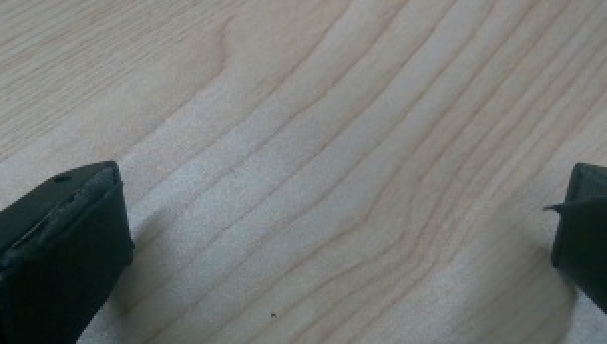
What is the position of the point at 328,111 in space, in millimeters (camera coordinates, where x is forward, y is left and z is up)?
(110, -6, 15)

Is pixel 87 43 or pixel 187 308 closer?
pixel 187 308

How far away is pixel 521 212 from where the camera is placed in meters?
0.099

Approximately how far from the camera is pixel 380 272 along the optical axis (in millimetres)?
93

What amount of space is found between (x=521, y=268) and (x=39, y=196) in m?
0.095

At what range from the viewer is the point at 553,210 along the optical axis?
9.8cm

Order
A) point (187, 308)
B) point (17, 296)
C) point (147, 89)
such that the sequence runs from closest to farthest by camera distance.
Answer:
point (17, 296), point (187, 308), point (147, 89)

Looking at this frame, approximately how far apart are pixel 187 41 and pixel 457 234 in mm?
85

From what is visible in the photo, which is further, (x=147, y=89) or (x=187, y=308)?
(x=147, y=89)

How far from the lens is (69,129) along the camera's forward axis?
108mm

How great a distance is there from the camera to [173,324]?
0.089 metres

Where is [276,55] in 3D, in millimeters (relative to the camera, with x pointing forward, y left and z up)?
(117, 7, 31)

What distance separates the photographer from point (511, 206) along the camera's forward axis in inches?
3.91

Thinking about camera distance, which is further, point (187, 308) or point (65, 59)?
point (65, 59)

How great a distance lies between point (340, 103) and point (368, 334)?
0.055 meters

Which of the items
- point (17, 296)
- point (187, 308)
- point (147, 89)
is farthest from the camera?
point (147, 89)

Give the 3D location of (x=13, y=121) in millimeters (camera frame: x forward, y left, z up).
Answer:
(109, 72, 12)

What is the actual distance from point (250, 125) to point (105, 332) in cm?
5.6

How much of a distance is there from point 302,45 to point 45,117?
6.8cm

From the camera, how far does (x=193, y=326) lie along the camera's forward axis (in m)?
0.089

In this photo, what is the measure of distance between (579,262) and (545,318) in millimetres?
18

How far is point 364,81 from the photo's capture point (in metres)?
0.113

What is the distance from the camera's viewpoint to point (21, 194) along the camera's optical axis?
0.331 feet
